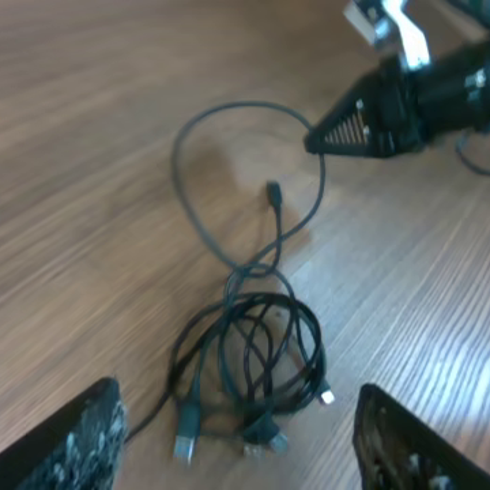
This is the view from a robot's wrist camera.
Depth aside, aligning with the plug at x=191, y=409 needs a move of 34 mm to the left and 152 mm down.
Projected onto the approach axis, the distance from the fingertips to the plug at x=191, y=409 comes to 142 mm.
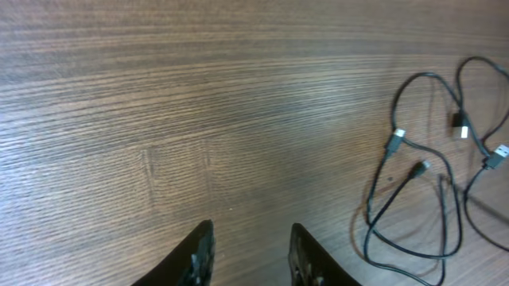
Projected onto the approach axis, the distance from the fingertips to the plug at x=460, y=122 comes to 204 mm.
